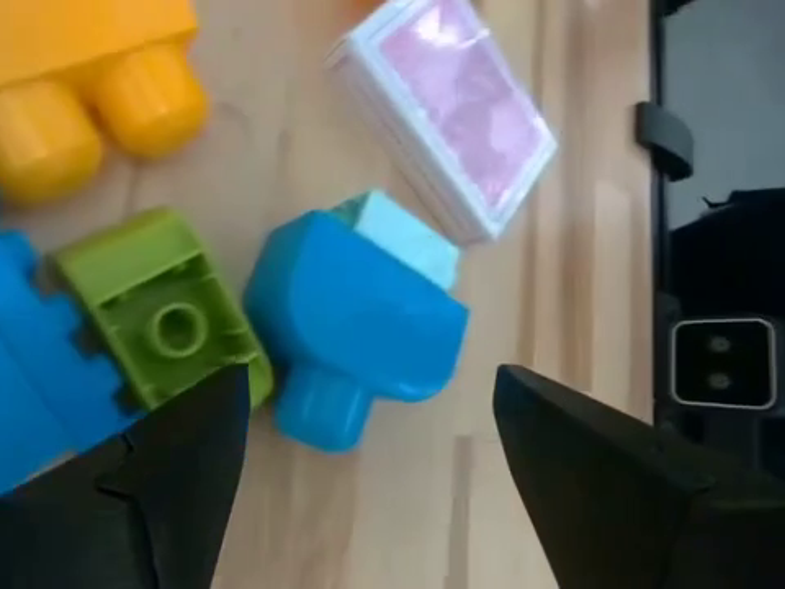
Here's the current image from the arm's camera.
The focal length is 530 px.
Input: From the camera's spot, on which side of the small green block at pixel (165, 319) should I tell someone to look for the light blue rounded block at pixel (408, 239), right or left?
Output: right
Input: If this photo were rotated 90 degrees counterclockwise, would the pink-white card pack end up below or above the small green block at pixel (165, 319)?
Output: above
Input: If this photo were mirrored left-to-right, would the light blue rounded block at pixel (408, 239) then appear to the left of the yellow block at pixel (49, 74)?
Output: yes
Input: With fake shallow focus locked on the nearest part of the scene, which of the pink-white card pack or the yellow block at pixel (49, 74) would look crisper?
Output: the yellow block
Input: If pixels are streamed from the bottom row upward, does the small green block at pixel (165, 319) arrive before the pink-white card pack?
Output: yes
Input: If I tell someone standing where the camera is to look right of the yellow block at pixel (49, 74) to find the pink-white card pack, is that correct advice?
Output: yes
